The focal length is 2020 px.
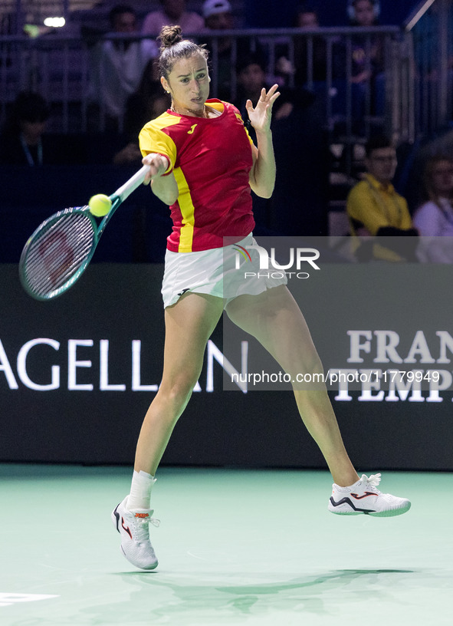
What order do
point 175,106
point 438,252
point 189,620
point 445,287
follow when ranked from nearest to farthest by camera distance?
1. point 189,620
2. point 175,106
3. point 445,287
4. point 438,252

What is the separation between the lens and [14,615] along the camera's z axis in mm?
5793

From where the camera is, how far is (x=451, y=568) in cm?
680

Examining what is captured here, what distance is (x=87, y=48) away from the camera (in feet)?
54.2

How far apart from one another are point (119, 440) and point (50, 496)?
4.35ft

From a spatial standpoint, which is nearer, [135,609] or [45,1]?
[135,609]

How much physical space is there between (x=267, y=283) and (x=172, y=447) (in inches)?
150

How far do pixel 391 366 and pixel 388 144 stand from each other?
3758 millimetres

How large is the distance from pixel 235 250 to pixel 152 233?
5083 millimetres

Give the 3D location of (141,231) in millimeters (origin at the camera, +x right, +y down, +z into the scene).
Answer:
(-498, -477, 11805)

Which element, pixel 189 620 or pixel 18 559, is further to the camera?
pixel 18 559

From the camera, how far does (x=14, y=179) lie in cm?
1402

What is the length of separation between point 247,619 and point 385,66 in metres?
10.7

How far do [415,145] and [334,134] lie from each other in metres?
1.03

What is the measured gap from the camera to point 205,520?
8.43 metres

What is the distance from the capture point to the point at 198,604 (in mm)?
6047

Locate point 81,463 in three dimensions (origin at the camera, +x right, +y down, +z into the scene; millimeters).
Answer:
(-778, 809, 10836)

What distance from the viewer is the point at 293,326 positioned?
271 inches

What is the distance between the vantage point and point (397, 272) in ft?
34.0

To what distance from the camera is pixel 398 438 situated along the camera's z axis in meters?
10.4

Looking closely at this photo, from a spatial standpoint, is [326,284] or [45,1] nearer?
[326,284]

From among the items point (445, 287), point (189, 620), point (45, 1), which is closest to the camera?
point (189, 620)

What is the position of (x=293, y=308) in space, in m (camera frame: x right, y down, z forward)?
(0.23, -0.01, 6.96)
